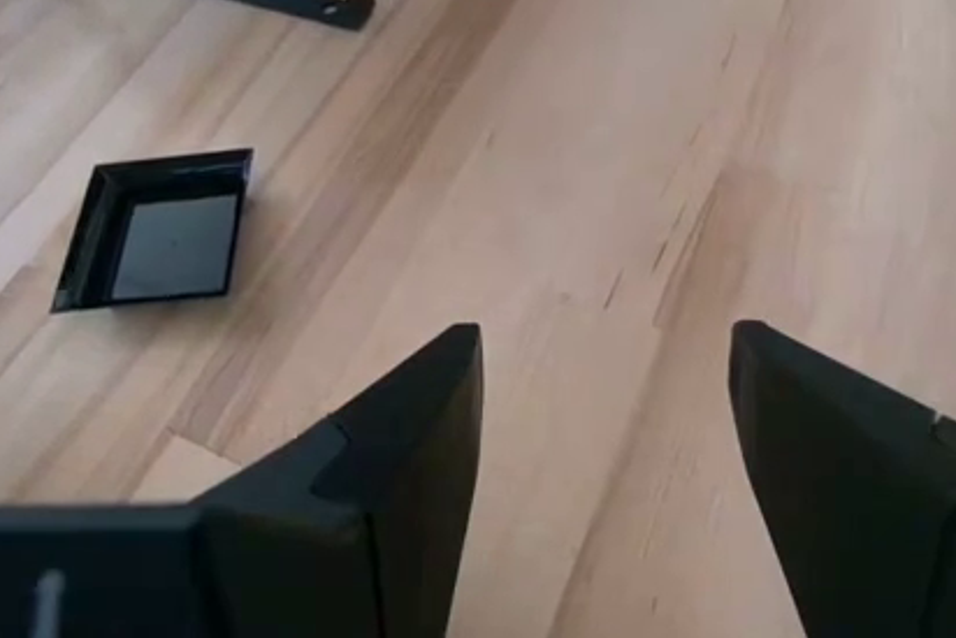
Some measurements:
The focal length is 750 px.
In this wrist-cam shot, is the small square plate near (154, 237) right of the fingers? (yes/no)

No

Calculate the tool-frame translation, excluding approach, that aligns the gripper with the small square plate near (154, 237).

Left by 6.1 inches, down by 1.6 inches

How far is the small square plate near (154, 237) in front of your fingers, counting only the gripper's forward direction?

6.4 inches

